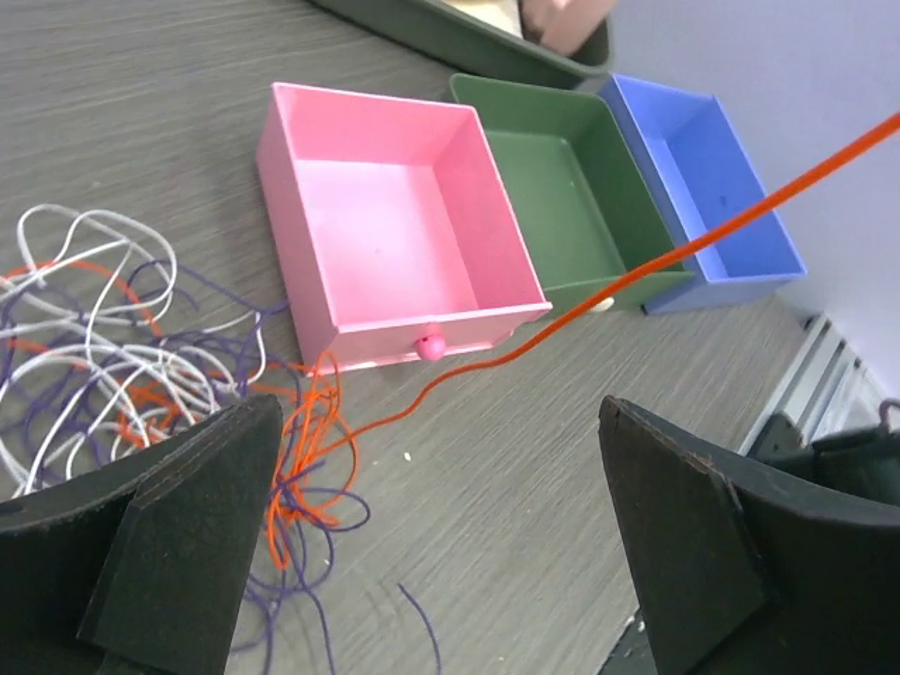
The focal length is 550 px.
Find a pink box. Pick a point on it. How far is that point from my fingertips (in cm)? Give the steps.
Where the fingertips would meet: pixel (438, 408), depth ~ 14.9 cm
Pink box: pixel (404, 259), depth ~ 41.1 cm
Forward = object depth - fingertip depth = 41.1 - 14.9 = 26.2 cm
Right of the fingertips ~ -3.1 cm
Down from the fingertips ~ -7.8 cm
Distance = sqrt(forward**2 + right**2 + down**2) = sqrt(26.2**2 + (-3.1)**2 + (-7.8)**2) = 27.5 cm
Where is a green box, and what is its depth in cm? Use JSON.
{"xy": [592, 225], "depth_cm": 53.5}
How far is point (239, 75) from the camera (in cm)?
40.9
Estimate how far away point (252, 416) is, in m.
0.127
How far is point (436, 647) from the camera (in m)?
0.318
